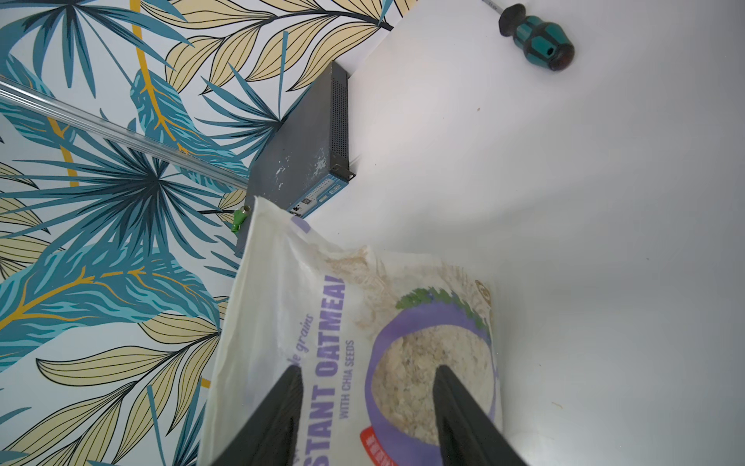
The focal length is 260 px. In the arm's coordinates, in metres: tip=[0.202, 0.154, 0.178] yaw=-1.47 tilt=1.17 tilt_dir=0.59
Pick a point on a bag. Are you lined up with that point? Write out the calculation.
Bag: pixel (381, 350)
Going straight down, the gripper lands at: (535, 379)
Offset right in the picture ≈ -0.031 m
Offset up in the picture ≈ 0.012 m
Picture right, in the arm's axes = (cos(yaw), sin(yaw)) = (cos(-1.47), sin(-1.47)) = (0.101, -0.995)
Picture up, in the arm's axes = (-sin(yaw), cos(yaw)) = (0.995, 0.101)
Move = offset right * picture right + offset up * picture up = -0.031 * (0.101, -0.995) + 0.012 * (0.995, 0.101) = (0.009, 0.032) m
New position = tip + move = (0.202, 0.154) + (0.009, 0.032) = (0.211, 0.186) m
Distance to move = sqrt(0.009^2 + 0.032^2) = 0.033 m
Lined up (within 0.02 m)? 0.033 >= 0.02, so no
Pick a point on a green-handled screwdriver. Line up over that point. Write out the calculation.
Green-handled screwdriver: pixel (541, 39)
Going straight down, the gripper lands at: (535, 379)
Offset right in the picture ≈ 0.083 m
Offset up in the picture ≈ 0.248 m
Picture right, in the arm's axes = (cos(yaw), sin(yaw)) = (cos(-1.47), sin(-1.47)) = (0.101, -0.995)
Picture up, in the arm's axes = (-sin(yaw), cos(yaw)) = (0.995, 0.101)
Move = offset right * picture right + offset up * picture up = 0.083 * (0.101, -0.995) + 0.248 * (0.995, 0.101) = (0.255, -0.058) m
New position = tip + move = (0.202, 0.154) + (0.255, -0.058) = (0.457, 0.096) m
Distance to move = sqrt(0.255^2 + (-0.058)^2) = 0.262 m
Lined up before moving (within 0.02 m)? 0.262 >= 0.02, so no
